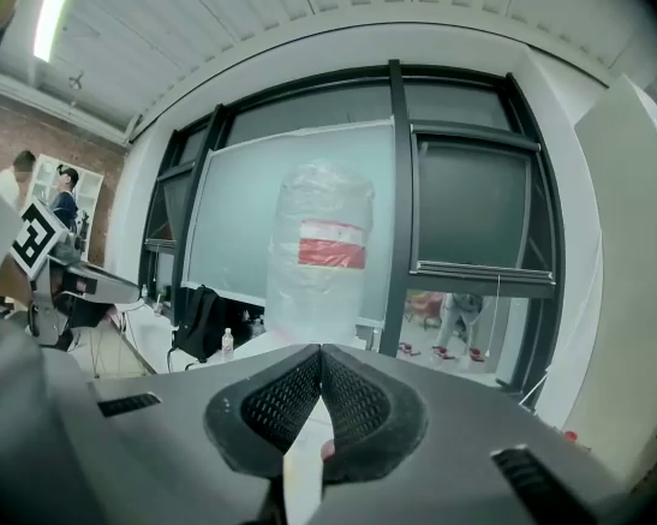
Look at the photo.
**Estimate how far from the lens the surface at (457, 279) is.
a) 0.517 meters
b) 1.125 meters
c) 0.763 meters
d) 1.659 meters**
c) 0.763 meters

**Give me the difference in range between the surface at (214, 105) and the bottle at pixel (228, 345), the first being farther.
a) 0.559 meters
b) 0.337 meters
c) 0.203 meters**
b) 0.337 meters

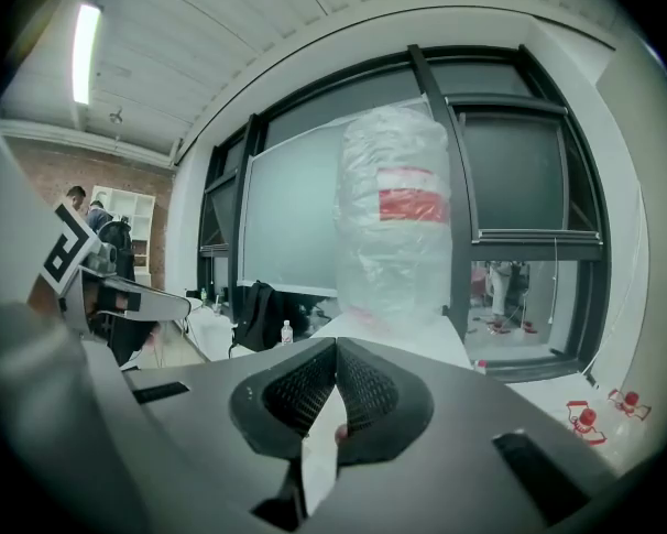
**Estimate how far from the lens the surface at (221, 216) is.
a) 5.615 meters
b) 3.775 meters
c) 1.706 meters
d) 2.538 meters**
c) 1.706 meters

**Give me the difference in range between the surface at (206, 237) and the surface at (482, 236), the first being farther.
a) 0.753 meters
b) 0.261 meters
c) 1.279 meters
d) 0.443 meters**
c) 1.279 meters

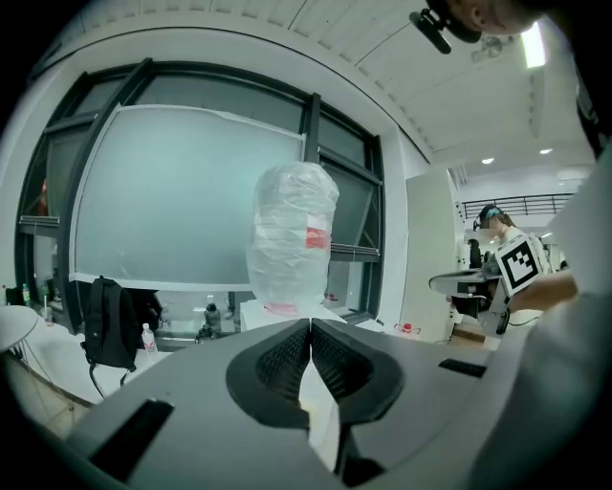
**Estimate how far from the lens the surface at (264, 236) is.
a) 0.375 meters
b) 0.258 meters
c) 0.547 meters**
a) 0.375 meters

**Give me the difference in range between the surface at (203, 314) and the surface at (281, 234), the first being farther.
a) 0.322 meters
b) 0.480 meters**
b) 0.480 meters

